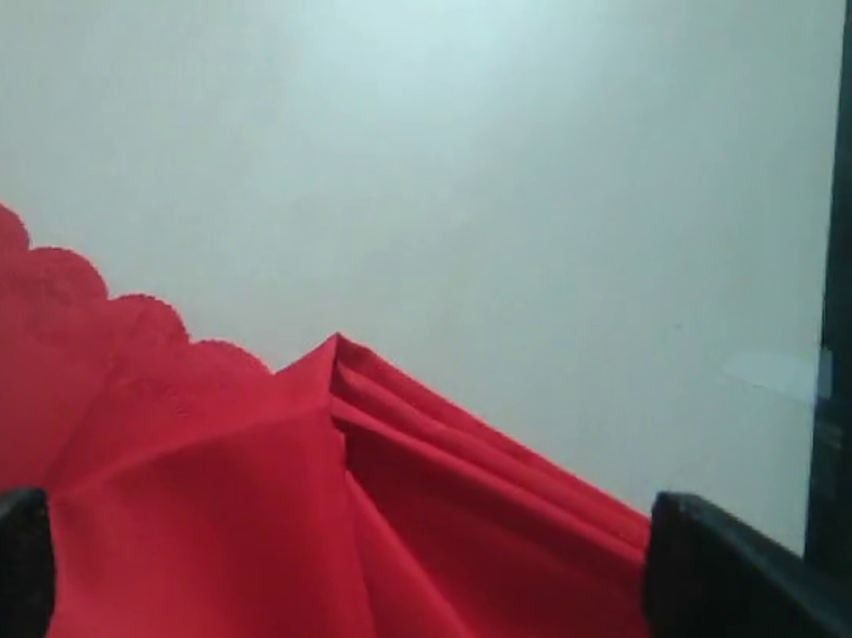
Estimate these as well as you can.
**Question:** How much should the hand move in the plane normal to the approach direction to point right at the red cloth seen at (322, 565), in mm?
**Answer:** Left 9 mm and down 69 mm.

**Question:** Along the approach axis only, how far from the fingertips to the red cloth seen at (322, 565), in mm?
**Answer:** Approx. 87 mm.

